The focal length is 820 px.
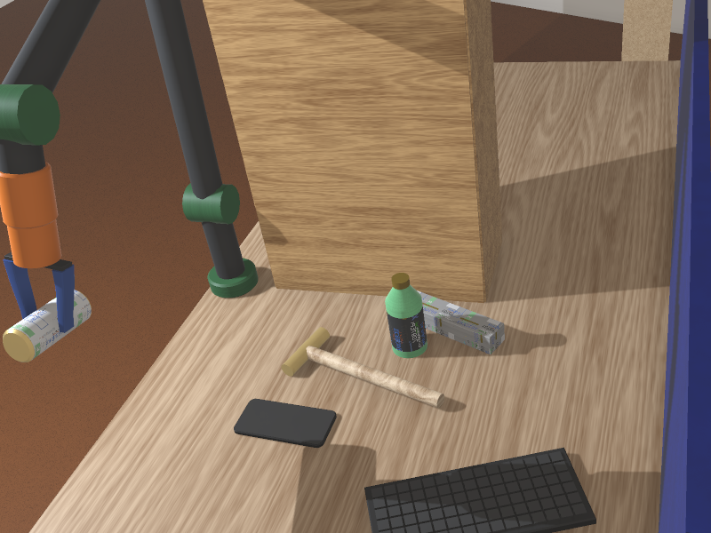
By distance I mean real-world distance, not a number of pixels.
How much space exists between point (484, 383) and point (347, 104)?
515 millimetres

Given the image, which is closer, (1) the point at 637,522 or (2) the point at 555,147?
(1) the point at 637,522

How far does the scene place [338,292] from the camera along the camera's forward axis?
161.2 cm

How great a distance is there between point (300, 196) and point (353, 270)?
7.10 inches

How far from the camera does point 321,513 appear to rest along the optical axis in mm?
1186

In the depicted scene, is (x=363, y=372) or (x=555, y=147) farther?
(x=555, y=147)

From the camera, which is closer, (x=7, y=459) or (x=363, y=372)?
(x=363, y=372)

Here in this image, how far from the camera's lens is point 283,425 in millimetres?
1329

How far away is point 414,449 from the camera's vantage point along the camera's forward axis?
4.128 feet

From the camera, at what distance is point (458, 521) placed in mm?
1121

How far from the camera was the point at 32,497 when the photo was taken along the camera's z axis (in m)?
2.306

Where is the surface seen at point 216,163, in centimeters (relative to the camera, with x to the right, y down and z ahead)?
(-26.0, -19.2, 152.3)

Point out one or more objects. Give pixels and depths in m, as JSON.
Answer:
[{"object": "bottle", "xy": [405, 318], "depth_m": 1.376}, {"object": "box", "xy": [462, 324], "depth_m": 1.420}, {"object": "hammer", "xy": [356, 369], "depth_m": 1.390}, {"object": "can", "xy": [42, 330], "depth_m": 1.133}]

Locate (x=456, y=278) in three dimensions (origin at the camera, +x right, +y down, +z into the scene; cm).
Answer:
(18.6, 2.2, 150.5)

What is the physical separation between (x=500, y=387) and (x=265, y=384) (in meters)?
0.406

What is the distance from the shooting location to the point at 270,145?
144.6 centimetres

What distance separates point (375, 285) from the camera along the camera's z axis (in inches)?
61.90

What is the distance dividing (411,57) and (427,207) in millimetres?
276
